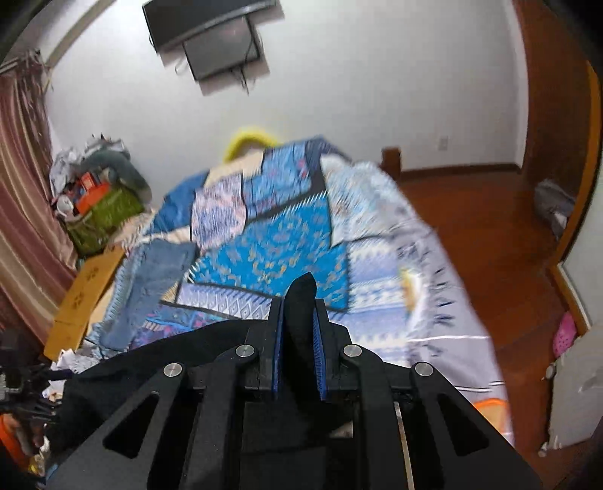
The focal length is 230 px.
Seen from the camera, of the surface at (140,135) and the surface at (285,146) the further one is the surface at (140,135).
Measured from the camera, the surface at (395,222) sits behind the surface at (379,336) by 5 inches.
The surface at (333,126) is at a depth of 49 inches.
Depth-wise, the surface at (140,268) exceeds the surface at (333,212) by 4 inches.
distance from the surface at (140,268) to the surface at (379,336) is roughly 23 inches
